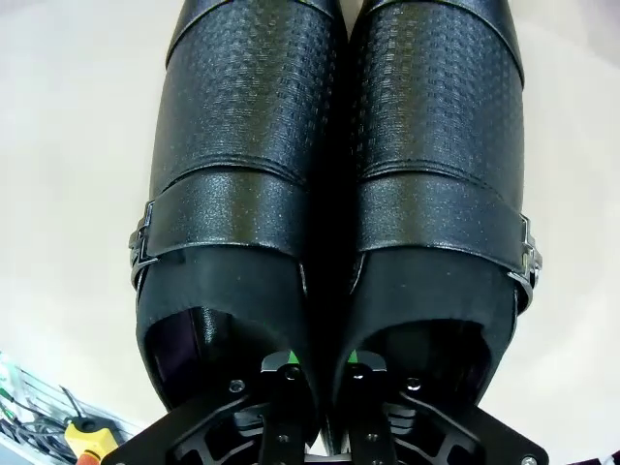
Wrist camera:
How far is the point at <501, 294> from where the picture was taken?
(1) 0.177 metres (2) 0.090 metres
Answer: 2
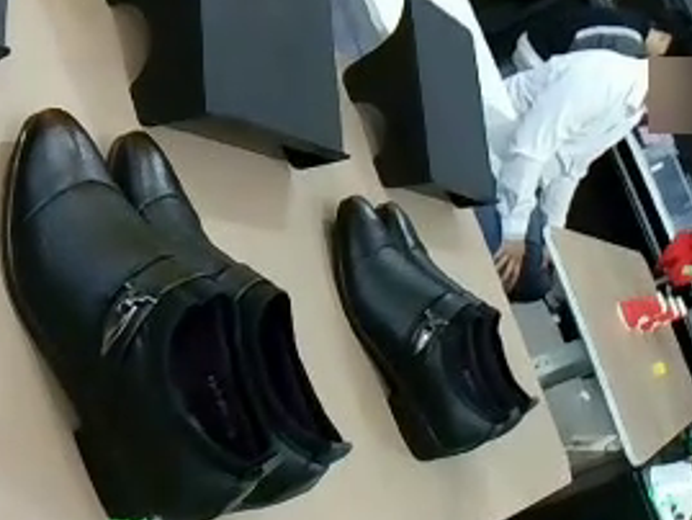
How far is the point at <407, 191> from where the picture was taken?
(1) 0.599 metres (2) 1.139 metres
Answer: 2
